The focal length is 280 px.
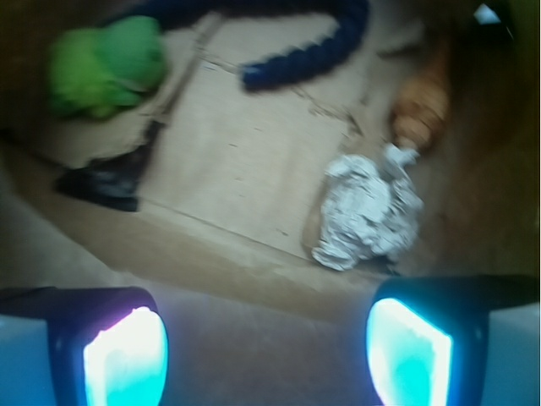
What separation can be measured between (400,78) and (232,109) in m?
0.094

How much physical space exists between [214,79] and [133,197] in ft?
0.250

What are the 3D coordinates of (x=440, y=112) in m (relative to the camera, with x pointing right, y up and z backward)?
(0.083, 0.043, -0.121)

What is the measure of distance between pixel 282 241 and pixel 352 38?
11.4cm

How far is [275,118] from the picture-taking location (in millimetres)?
151

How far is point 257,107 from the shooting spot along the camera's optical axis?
151 mm

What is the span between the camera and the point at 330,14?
15.4cm

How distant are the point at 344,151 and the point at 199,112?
0.080m

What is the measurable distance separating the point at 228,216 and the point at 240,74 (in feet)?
0.246

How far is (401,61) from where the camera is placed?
14.8 cm

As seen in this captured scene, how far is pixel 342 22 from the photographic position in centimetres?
14.5

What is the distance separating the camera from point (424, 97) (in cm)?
12.3

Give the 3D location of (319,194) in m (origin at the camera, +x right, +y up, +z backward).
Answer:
(0.033, 0.006, -0.147)

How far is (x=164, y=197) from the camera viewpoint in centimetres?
14.3

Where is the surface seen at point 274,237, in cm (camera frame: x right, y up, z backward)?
(0.9, -1.5, -14.3)

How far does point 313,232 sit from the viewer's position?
0.476ft

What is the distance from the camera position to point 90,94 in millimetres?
131

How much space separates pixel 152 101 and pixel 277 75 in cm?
6.7
